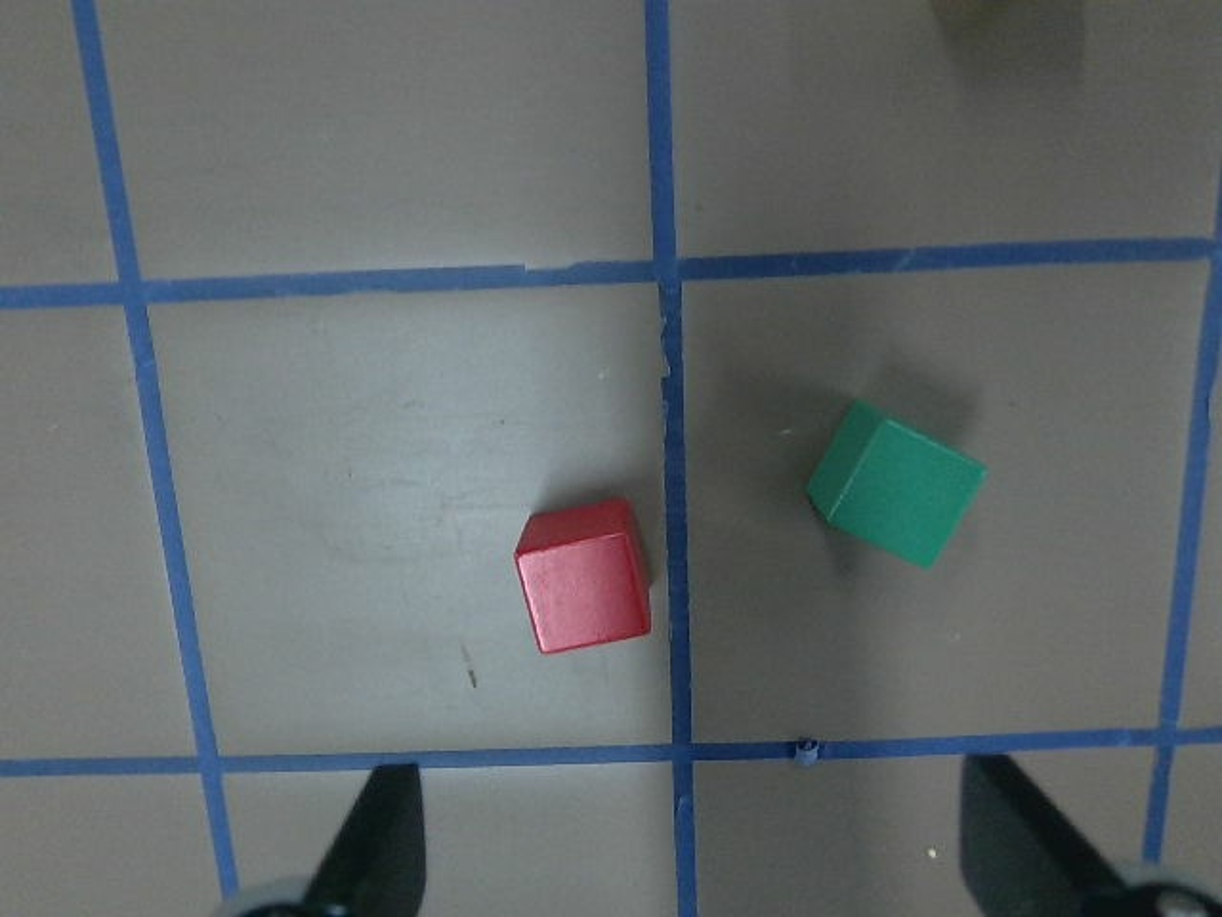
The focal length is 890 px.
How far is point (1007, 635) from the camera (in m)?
0.44
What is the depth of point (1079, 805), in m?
0.47
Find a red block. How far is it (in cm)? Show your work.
Pixel: (579, 558)
Endpoints: (570, 511), (596, 643)
Size in pixels = √((596 - 570)² + (643 - 511)²) = 135 px
True size ≈ 5.9 cm
Distance from the camera = focal length · true size / size in pixels = 890 · 5.9 / 135 = 38.9 cm
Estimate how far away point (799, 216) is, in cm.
38.3
